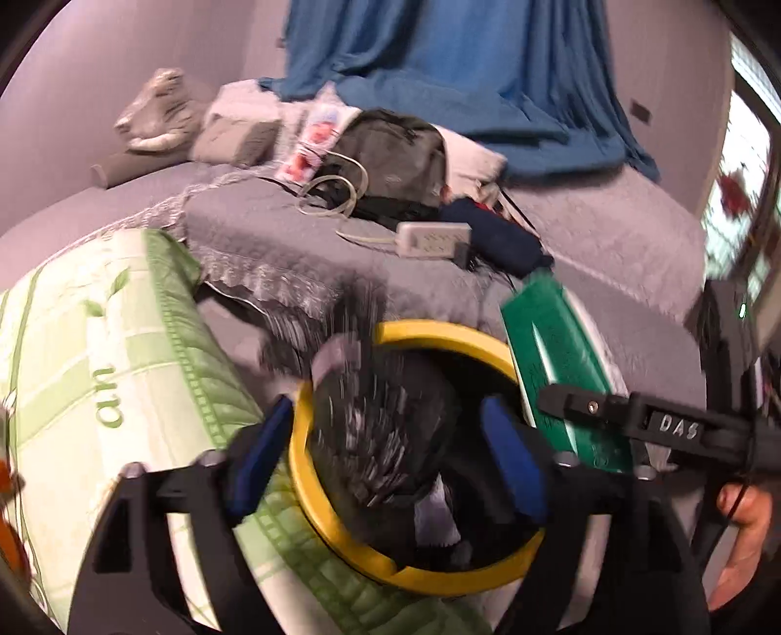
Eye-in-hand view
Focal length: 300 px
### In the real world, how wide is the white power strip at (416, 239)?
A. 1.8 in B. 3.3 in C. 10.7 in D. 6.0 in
B

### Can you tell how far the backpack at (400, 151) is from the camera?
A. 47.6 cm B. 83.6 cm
B

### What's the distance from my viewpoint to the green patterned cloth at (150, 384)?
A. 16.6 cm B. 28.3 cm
A

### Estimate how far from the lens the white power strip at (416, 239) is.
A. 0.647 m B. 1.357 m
A

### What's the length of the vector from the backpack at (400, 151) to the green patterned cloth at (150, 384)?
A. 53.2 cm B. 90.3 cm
B

